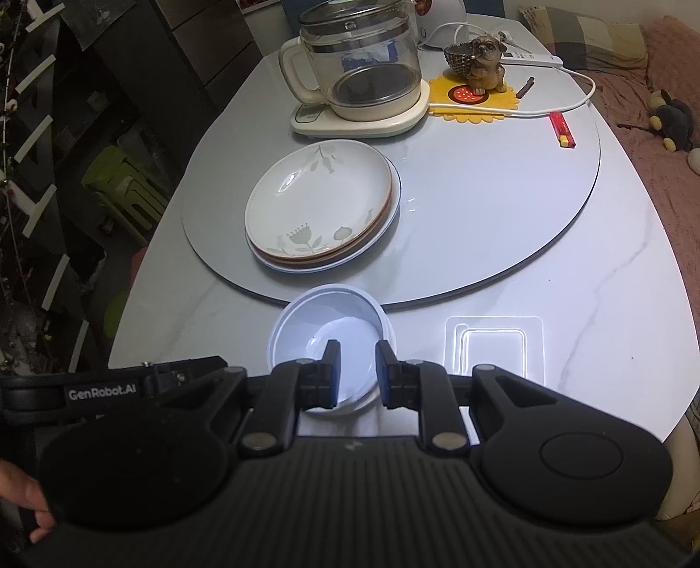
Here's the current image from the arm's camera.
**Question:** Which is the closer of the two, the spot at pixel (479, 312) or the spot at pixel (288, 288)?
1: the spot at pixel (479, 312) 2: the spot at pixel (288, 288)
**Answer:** 1: the spot at pixel (479, 312)

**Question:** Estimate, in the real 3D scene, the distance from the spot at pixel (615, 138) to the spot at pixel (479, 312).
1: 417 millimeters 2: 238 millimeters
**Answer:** 1: 417 millimeters

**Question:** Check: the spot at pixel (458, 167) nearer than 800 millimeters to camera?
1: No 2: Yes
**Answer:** 2: Yes

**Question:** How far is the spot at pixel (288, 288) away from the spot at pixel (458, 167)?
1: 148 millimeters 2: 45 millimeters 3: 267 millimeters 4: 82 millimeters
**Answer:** 3: 267 millimeters

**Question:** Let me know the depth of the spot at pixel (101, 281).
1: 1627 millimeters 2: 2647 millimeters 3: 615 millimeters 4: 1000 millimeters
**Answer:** 1: 1627 millimeters

